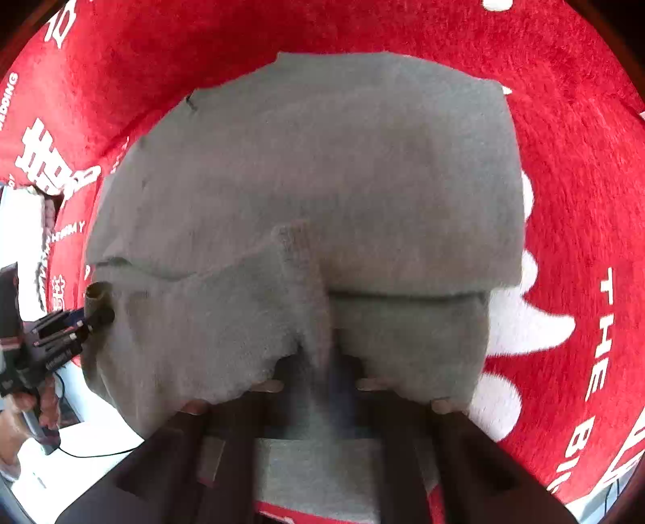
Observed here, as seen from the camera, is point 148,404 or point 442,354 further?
point 148,404

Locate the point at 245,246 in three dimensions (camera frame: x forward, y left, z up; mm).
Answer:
(149, 44, 17)

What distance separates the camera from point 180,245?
0.169 metres

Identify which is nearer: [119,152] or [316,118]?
[316,118]

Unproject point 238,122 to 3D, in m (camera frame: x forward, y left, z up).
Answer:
(0.179, 0.068, 0.131)

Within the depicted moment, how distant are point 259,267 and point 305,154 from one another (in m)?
0.078

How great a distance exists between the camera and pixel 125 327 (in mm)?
183

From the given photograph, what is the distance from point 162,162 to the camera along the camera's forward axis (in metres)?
0.209

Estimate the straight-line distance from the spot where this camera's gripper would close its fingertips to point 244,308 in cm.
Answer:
4.8

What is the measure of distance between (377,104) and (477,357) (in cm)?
16.8

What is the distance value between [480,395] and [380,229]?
108 millimetres

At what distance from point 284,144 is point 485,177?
0.433ft

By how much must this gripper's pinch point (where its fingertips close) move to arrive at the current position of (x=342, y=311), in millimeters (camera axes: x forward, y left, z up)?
(-1, -13, 17)

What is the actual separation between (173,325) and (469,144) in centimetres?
23.9

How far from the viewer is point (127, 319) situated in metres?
0.184

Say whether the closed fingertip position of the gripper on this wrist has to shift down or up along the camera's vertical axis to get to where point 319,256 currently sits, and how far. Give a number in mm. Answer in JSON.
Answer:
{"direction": "up", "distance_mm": 45}

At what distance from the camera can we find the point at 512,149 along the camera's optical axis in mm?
105

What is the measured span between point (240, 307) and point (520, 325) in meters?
0.163

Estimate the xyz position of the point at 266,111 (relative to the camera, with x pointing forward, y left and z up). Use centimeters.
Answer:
(17.0, 4.2, 13.4)

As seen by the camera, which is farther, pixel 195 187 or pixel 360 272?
pixel 195 187

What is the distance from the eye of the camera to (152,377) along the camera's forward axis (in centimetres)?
16.0

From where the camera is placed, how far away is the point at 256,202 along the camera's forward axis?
15.3cm

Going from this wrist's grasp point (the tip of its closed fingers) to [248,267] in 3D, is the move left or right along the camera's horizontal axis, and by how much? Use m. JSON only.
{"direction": "left", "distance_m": 0.041}

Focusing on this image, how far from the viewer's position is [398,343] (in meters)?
0.116

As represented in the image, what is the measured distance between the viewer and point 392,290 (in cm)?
11.9

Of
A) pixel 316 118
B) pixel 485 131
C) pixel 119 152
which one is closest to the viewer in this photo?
pixel 485 131

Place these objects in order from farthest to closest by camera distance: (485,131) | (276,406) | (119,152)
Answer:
1. (119,152)
2. (485,131)
3. (276,406)
